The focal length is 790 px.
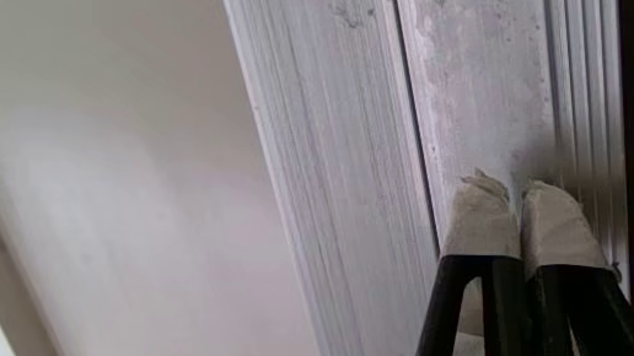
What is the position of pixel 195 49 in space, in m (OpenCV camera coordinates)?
(-0.075, -0.081, 0.541)

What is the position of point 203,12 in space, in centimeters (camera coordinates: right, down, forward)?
(-6.8, -10.1, 52.0)

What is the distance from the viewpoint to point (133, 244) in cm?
71.6

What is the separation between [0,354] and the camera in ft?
3.123

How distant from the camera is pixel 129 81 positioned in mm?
606

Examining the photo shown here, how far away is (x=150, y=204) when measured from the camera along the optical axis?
66.5 centimetres

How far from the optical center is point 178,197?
0.634 m

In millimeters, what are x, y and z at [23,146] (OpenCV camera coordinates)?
(-256, -25, 762)

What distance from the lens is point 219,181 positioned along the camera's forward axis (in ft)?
1.928

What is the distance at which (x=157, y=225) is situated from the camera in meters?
0.673

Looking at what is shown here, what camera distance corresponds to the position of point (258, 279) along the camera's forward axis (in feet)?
2.013

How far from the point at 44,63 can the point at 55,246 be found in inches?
8.54

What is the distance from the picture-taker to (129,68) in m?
0.598
